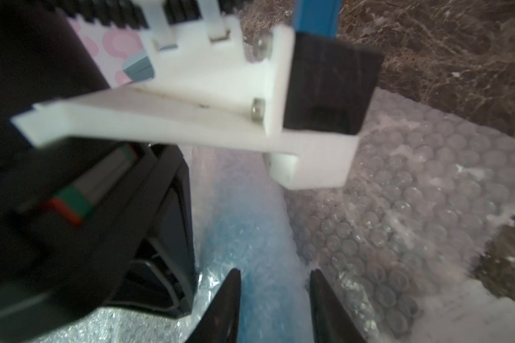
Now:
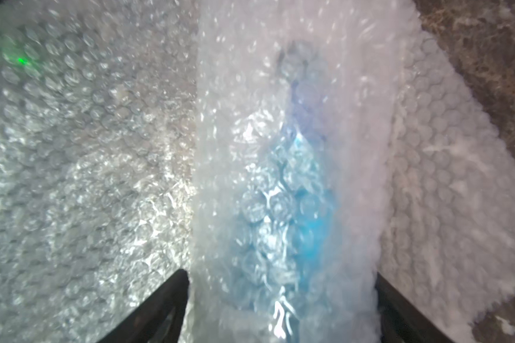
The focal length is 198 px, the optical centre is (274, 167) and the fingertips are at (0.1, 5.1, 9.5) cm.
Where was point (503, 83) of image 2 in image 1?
[401, 59]
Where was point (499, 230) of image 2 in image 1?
[457, 168]
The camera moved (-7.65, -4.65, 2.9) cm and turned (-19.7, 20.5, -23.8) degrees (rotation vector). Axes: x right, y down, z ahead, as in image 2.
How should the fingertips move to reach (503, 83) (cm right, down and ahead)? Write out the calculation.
Match in image 1: (401, 59)
Lens distortion: small
Without the rotation = (401, 59) rotated by (19.7, -20.5, 23.8) degrees = (378, 39)
Parallax in x = 378 - 503 = -125 px
Pixels from centre = 378 - 274 = 104 px
Depth = (focal length · move right - pixels from centre · move ahead) / parallax = (198 · (-7.65) - 104 · 2.9) / (-125) = (-1514.7 - 301.6) / (-125) = -1816.3 / (-125) = 14.5 cm
Right of the camera ≈ 16.9 cm
Down from the camera ≈ -5.8 cm
From the fingertips = (right, down, depth) - fingertips = (16.9, -5.8, 14.5) - (0.1, 5.1, 9.5) = (16.8, -10.9, 5.0) cm
Would closing now pinch that exact spot? no
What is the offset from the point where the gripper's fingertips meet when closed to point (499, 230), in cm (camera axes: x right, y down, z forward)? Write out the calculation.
Match in image 1: (457, 168)
Lens distortion: small
Without the rotation = (457, 168) rotated by (19.7, -20.5, 23.8) degrees = (357, 154)
Parallax in x = 357 - 499 = -142 px
Pixels from centre = 357 - 274 = 83 px
Depth = (focal length · move right - pixels from centre · move ahead) / parallax = (198 · (-7.65) - 83 · 2.9) / (-142) = (-1514.7 - 240.7) / (-142) = -1755.4 / (-142) = 12.4 cm
Right of the camera ≈ 14.2 cm
Down from the camera ≈ 3.7 cm
From the fingertips = (right, down, depth) - fingertips = (14.2, 3.7, 12.4) - (0.1, 5.1, 9.5) = (14.1, -1.4, 2.9) cm
Would closing now pinch that exact spot? no
